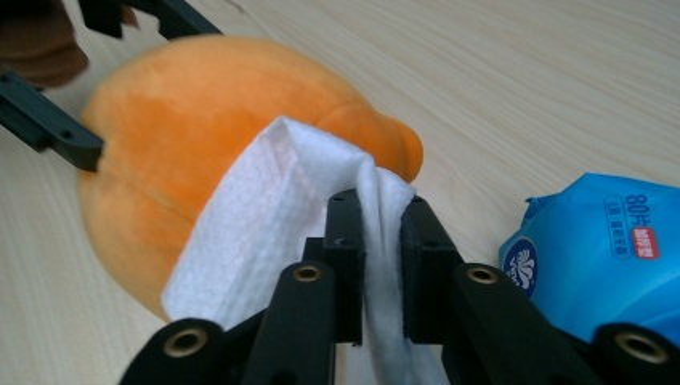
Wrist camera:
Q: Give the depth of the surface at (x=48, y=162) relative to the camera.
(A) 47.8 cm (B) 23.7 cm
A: B
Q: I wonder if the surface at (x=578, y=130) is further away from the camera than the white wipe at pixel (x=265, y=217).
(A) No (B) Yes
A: B
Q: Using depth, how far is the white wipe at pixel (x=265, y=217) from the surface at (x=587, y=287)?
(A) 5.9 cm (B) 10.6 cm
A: B
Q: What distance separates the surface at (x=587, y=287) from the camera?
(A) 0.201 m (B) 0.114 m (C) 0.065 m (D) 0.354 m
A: B
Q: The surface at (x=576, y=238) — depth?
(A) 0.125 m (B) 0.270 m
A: A
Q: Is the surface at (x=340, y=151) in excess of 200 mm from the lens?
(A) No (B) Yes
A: A
